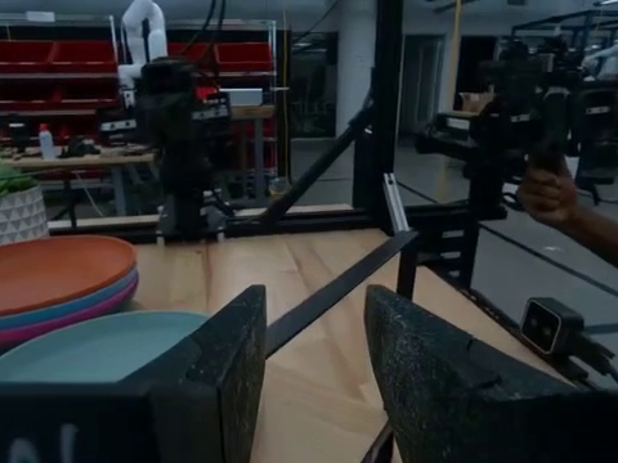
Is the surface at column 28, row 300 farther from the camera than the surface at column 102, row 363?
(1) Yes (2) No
1
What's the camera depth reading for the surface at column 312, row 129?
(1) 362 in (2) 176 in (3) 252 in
2
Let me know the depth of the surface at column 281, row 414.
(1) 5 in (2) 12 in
2
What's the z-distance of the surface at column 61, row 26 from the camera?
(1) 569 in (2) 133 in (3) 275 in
2
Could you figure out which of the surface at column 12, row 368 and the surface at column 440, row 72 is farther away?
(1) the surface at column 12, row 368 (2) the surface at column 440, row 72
2
